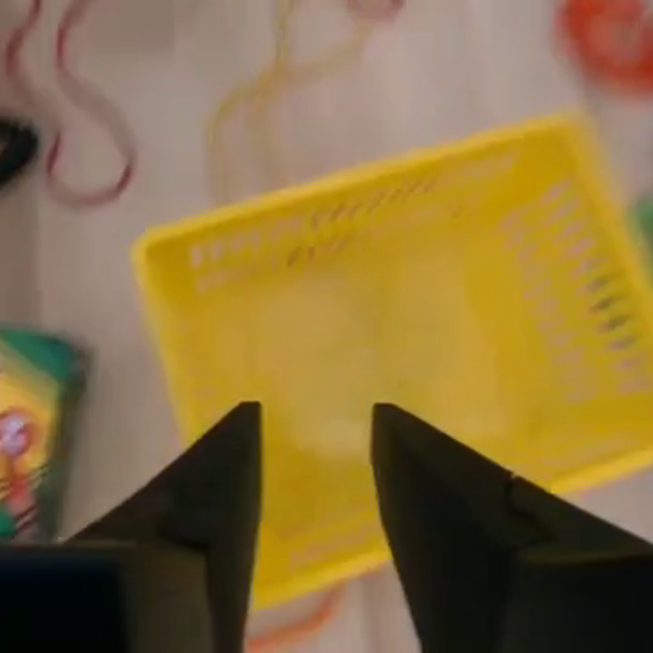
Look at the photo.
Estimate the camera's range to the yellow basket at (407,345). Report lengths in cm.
23.7 cm
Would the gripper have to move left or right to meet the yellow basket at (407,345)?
right
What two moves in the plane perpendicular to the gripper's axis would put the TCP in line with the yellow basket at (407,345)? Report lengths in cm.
right 4.6 cm / down 3.1 cm
